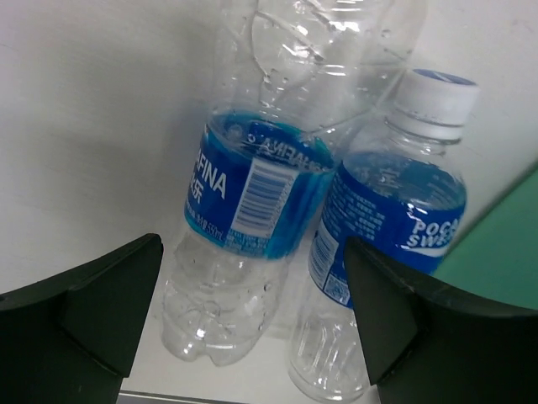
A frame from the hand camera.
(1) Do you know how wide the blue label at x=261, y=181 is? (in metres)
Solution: Just about 0.052 metres.
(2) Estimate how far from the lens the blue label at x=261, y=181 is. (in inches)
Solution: 4.7 inches, roughly.
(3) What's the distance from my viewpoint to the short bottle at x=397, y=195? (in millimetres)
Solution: Its depth is about 138 millimetres.
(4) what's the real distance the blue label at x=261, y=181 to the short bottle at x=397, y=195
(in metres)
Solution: That's roughly 0.060 metres.
